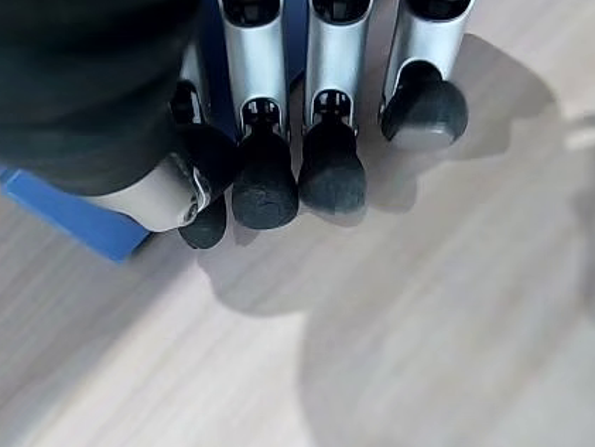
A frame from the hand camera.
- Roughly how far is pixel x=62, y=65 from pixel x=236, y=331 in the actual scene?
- Approximately 0.092 m.
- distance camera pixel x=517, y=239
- Approximately 0.106 m.
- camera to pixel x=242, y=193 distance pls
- Approximately 0.112 m.
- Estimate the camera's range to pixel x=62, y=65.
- Approximately 0.046 m.
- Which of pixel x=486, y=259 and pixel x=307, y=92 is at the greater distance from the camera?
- Pixel x=307, y=92.
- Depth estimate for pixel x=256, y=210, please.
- Approximately 0.115 m.
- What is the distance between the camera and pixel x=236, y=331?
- Approximately 0.125 m.
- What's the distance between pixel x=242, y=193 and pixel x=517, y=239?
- Approximately 0.063 m.
